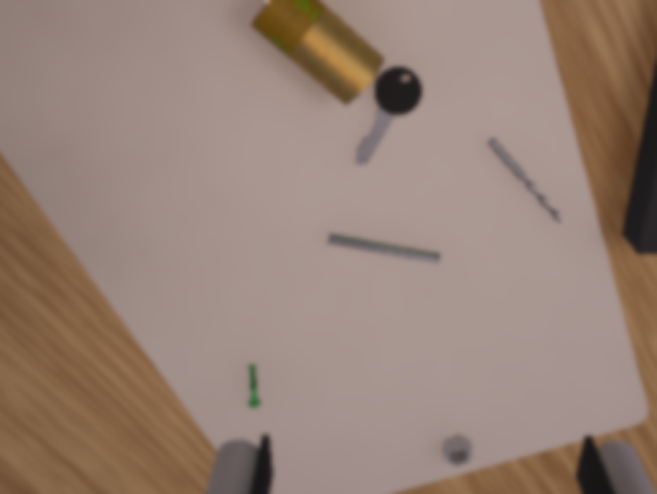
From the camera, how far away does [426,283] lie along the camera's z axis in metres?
0.32

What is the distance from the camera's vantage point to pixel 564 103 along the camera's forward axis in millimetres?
265

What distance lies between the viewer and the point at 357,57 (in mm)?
239

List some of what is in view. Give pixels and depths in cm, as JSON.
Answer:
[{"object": "battery", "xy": [317, 42], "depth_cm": 23.5}, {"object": "nut", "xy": [454, 451], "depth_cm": 37.6}, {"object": "key", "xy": [390, 105], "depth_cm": 26.8}]

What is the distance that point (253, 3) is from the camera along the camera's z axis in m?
0.25

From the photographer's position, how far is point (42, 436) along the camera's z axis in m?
0.39

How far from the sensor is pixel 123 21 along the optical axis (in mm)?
261

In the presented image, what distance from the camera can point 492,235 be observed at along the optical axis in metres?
0.30

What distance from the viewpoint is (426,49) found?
25.8 cm
